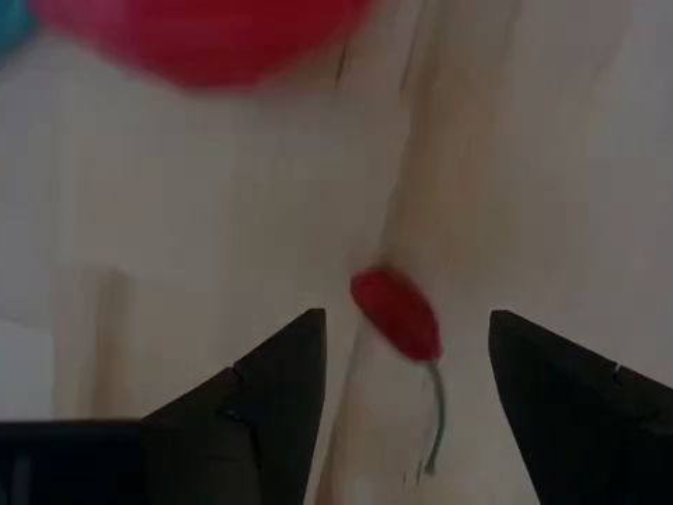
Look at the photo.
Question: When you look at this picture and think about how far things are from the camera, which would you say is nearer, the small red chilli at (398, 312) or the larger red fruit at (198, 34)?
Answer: The larger red fruit.

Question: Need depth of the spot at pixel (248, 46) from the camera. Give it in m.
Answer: 0.089 meters.

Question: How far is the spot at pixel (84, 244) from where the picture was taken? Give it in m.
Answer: 0.136 meters.

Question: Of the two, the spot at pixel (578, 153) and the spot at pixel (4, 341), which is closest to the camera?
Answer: The spot at pixel (578, 153).

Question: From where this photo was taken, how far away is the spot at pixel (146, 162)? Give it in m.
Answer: 0.127 meters.

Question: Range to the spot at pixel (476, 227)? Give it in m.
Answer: 0.123 meters.

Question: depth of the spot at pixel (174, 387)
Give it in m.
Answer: 0.146 meters.

